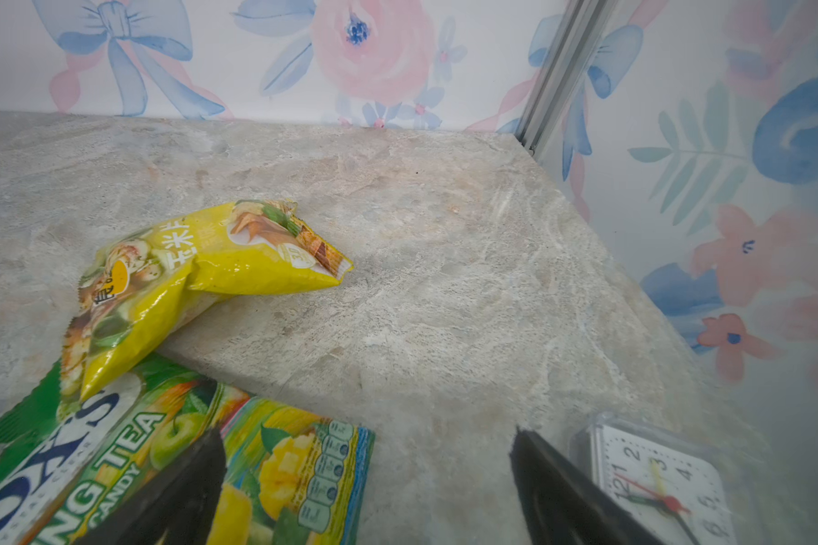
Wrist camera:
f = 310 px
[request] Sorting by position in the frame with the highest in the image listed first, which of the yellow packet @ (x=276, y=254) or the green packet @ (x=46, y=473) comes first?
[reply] the yellow packet
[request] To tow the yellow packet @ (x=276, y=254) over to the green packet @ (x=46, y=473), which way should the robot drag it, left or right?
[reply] left
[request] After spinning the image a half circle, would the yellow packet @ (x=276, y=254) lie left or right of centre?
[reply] right
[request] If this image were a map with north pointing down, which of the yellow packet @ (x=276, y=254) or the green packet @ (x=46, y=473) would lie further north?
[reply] the green packet
